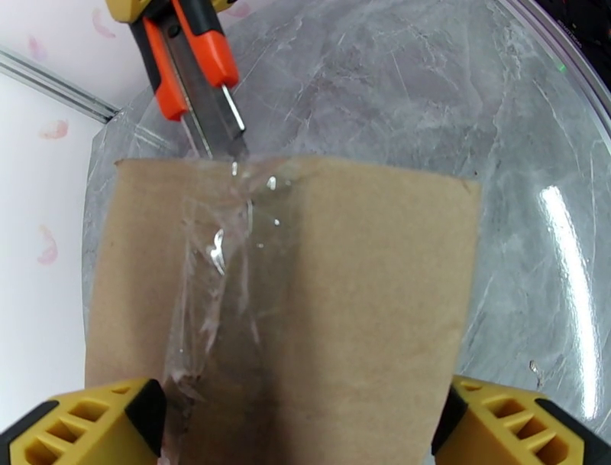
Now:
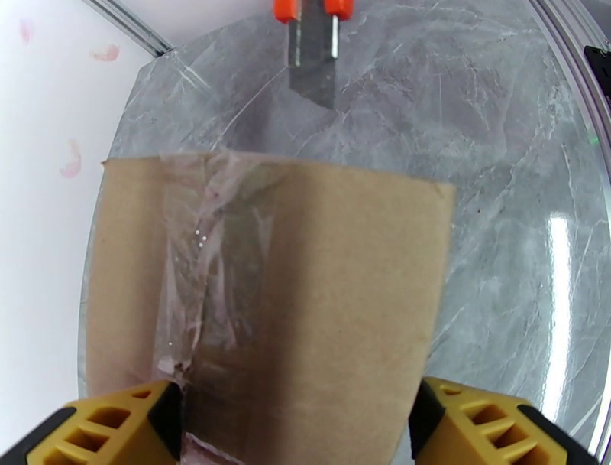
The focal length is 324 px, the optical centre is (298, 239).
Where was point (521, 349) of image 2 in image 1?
[564, 299]
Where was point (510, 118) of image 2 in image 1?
[475, 71]
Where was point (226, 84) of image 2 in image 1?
[179, 127]
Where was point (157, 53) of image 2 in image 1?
[106, 119]
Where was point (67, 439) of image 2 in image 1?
on the gripper
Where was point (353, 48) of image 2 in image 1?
[297, 53]
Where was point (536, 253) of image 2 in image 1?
[547, 196]
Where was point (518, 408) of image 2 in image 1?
on the gripper
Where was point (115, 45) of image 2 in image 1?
[63, 120]
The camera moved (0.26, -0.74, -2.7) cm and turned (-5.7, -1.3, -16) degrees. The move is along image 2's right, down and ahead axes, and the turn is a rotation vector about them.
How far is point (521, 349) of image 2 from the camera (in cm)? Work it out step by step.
In image 1: (564, 299)
Lens distortion: too large to triangulate
Depth by eye ≈ 19.2 cm
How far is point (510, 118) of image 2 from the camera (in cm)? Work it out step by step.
In image 1: (475, 71)
Lens distortion: too large to triangulate
Depth by eye ≈ 23.2 cm
